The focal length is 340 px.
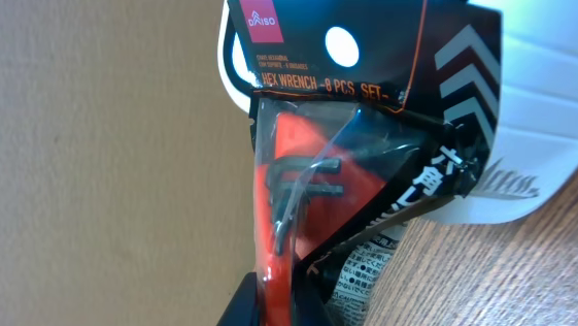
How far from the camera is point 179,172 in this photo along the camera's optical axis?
0.258m

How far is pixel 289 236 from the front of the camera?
0.278 ft

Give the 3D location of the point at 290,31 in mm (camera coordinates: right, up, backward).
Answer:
(0, 33, -84)

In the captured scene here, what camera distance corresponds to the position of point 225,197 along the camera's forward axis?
0.960 ft

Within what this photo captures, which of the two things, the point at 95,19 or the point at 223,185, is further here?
the point at 223,185

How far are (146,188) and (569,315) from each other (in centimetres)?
24.9

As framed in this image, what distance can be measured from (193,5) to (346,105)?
15.8 cm

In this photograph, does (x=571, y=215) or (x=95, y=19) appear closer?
(x=571, y=215)

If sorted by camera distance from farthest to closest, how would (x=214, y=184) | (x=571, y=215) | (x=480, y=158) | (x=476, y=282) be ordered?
(x=214, y=184) > (x=476, y=282) > (x=571, y=215) > (x=480, y=158)

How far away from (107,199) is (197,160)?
0.232 feet

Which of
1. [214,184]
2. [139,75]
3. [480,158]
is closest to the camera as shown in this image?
[480,158]

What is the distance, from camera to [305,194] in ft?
0.280

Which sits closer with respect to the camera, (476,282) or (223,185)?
(476,282)

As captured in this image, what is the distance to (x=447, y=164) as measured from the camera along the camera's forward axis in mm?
74

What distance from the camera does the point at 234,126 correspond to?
259 millimetres

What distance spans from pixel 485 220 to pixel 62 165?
0.237 meters

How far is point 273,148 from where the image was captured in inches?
3.73

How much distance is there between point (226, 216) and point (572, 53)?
0.877ft

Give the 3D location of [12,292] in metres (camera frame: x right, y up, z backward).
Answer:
(-0.210, -0.098, -0.243)

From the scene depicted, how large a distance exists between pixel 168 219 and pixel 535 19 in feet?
0.874

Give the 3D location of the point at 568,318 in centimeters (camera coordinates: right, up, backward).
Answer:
(9.8, -5.4, -11.8)

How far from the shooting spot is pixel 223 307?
0.379 meters

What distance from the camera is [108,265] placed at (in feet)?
0.894
